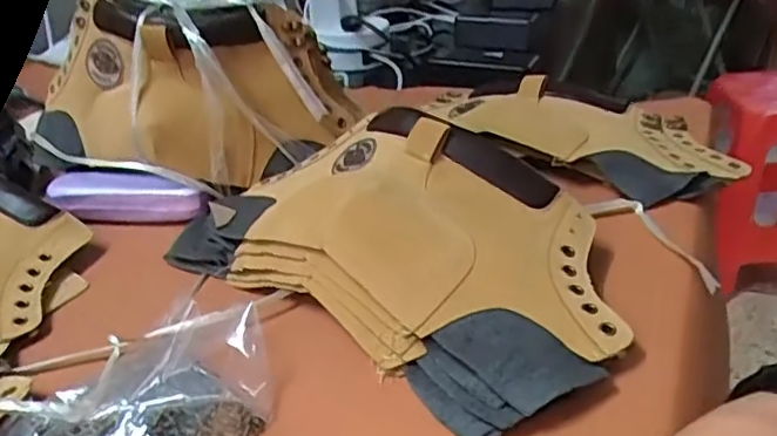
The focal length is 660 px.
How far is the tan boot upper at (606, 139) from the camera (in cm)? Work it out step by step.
Endpoints: (424, 107), (750, 172)
True size ≈ 29.2 cm
Size in the image = √((750 − 424)² + (172 − 107)²) = 332 px
Depth = focal length × true size / size in the image = 660 × 29.2 / 332 = 58.0 cm
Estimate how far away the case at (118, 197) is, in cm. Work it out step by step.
Endpoints: (45, 194), (210, 199)
True size ≈ 13.7 cm
Size in the image = √((210 − 45)² + (199 − 194)²) = 165 px
Depth = focal length × true size / size in the image = 660 × 13.7 / 165 = 54.8 cm
